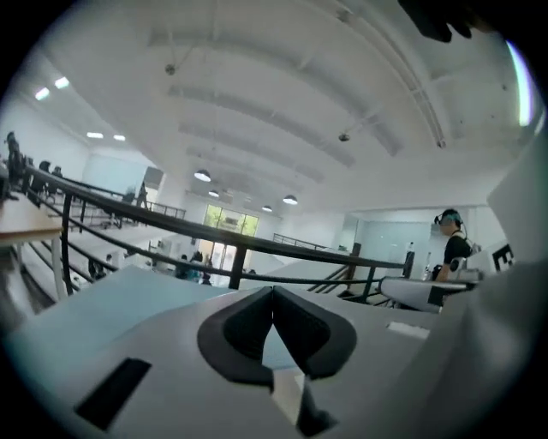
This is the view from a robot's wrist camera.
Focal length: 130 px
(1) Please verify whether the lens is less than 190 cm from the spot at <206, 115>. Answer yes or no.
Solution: no
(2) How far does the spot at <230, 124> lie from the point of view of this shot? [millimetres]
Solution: 3322
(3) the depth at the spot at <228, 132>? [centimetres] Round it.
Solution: 364
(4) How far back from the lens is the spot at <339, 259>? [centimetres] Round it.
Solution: 95
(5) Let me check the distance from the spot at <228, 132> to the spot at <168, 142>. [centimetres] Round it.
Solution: 231
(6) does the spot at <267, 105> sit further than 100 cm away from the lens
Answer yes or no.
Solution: yes
